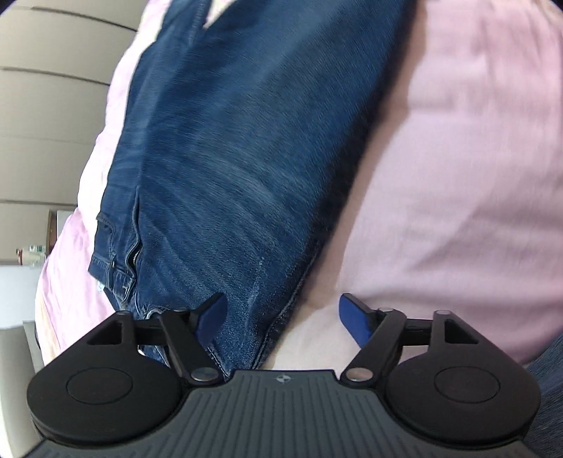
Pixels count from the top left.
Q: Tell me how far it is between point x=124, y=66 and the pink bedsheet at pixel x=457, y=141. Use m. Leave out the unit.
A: 0.695
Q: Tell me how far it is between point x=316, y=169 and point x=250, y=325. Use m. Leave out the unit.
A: 0.103
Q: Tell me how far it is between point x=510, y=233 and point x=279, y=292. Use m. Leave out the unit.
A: 0.122
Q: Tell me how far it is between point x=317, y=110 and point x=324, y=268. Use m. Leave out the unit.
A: 0.087
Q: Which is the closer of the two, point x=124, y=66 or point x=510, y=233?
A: point x=510, y=233
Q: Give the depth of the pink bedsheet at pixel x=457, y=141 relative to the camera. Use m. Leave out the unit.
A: 0.089
